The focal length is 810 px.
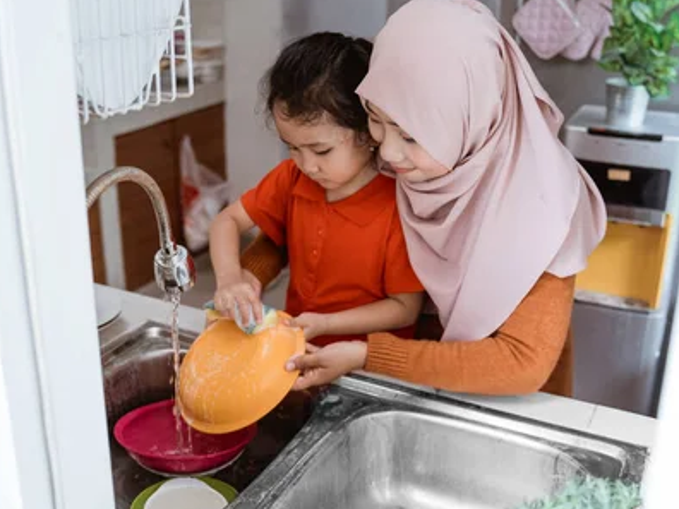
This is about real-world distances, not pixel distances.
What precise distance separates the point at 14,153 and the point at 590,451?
2.43 feet

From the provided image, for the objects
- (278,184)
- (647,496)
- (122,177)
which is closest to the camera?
(647,496)

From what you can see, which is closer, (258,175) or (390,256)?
(390,256)

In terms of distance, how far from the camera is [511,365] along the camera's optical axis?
1060 millimetres

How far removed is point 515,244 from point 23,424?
0.69 metres

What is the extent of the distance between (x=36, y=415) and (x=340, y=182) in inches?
28.3

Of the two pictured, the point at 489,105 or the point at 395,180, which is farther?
the point at 395,180

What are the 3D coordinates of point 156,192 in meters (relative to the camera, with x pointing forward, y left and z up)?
(1.03, 0.24, 0.08)

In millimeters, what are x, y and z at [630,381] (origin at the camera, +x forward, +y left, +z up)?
(2418, -838, -366)

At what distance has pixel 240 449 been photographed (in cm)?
116

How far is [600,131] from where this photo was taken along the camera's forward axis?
7.29ft

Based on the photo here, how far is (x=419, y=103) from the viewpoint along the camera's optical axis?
109 centimetres

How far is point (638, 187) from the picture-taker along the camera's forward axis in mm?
2191

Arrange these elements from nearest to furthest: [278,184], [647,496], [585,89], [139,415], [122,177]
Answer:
[647,496]
[122,177]
[139,415]
[278,184]
[585,89]

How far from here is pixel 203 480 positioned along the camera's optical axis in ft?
3.71

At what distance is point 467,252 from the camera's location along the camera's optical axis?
1.15 metres

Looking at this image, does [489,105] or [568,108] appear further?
[568,108]

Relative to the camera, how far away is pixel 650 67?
7.32ft

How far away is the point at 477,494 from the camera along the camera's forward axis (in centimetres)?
106

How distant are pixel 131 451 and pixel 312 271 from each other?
1.43 feet

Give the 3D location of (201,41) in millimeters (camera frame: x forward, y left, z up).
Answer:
(2895, 502, 775)

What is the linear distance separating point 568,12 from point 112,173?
2043 millimetres

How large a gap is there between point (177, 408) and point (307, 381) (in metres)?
0.21
